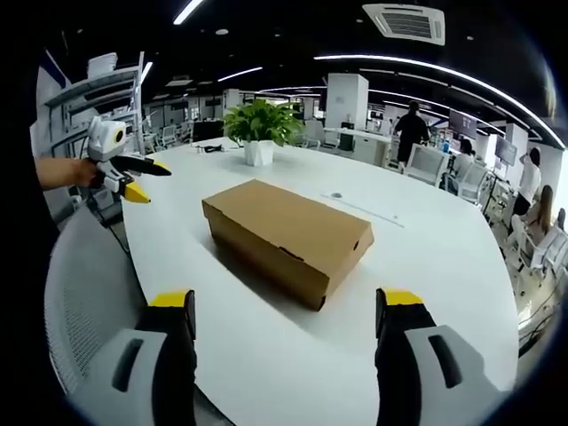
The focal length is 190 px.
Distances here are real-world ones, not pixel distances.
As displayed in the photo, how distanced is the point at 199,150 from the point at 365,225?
1.267 m

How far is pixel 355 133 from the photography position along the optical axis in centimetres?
309.6

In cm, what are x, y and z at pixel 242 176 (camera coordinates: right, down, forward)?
(-17.9, -14.4, 76.4)

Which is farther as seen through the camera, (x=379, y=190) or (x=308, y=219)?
(x=379, y=190)

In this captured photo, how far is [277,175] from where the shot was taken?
2.546 feet

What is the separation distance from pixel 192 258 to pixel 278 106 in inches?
29.73

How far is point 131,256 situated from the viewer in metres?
0.319

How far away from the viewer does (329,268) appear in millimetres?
219

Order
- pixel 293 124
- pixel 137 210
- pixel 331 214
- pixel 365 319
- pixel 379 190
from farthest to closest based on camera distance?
pixel 293 124
pixel 379 190
pixel 137 210
pixel 331 214
pixel 365 319

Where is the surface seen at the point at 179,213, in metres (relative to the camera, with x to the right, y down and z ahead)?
(-0.312, 0.009, 0.490)

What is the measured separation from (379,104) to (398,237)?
23.290ft

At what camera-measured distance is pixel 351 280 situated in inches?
12.19

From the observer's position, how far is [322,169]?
86.9 centimetres

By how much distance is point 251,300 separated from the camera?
272 millimetres

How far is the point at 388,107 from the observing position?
5286 millimetres

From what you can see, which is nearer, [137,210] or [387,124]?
[137,210]

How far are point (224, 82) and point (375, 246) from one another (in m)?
7.769

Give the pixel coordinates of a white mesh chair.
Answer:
[90,303]

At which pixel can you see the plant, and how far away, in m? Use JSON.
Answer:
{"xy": [259, 129], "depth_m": 0.776}
